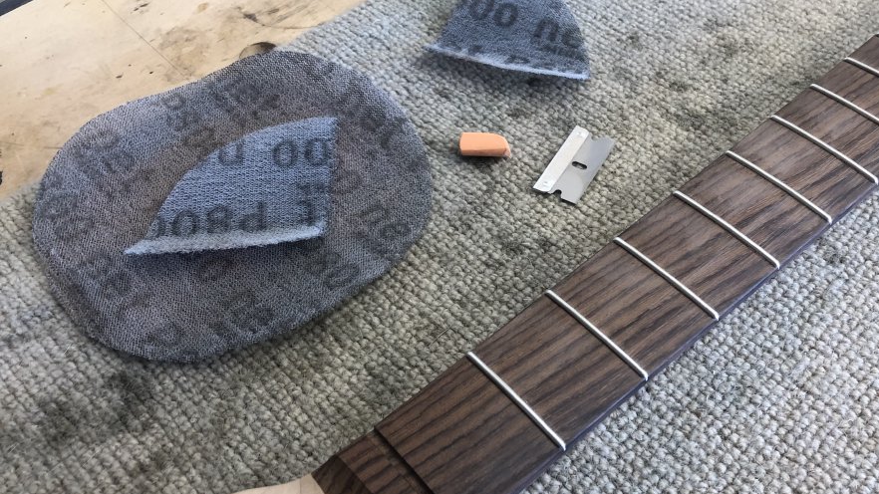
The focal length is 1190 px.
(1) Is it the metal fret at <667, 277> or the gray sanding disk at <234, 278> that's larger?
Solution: The gray sanding disk.
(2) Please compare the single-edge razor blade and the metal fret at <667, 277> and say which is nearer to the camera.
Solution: The metal fret.
